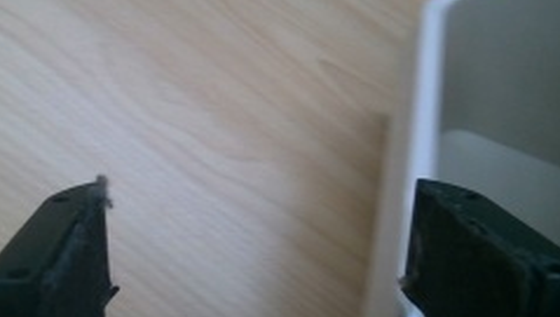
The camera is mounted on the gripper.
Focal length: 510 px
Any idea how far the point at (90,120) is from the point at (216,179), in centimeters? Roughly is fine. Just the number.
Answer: 5
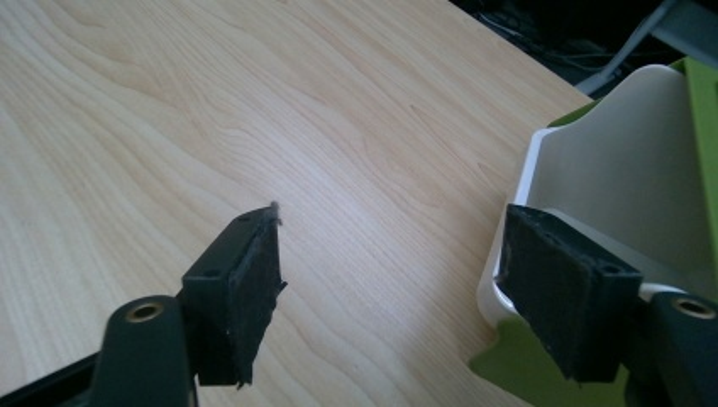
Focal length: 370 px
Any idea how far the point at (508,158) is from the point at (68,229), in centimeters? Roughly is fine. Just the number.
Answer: 31
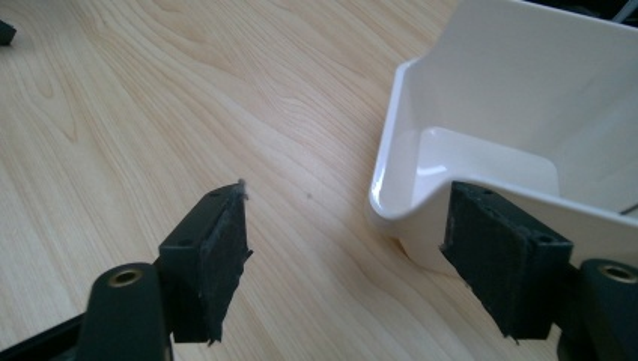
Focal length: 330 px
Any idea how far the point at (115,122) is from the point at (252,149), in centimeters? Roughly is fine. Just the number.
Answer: 10
